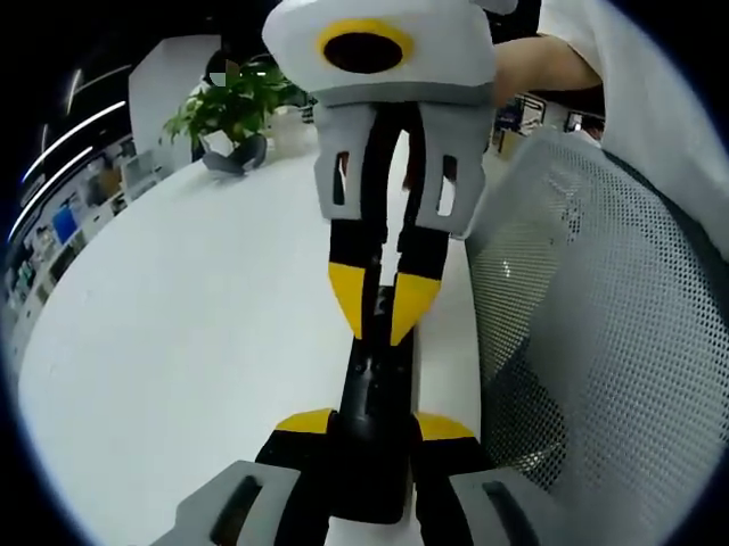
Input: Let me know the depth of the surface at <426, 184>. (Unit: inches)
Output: 4.0 inches
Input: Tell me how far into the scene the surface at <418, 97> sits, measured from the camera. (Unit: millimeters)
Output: 76 millimeters
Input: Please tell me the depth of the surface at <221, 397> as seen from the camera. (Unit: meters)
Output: 0.126 meters
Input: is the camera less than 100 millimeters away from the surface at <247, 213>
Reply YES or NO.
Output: NO
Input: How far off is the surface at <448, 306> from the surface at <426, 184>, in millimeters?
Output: 109 millimeters
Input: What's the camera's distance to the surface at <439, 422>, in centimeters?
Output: 9.1 centimeters
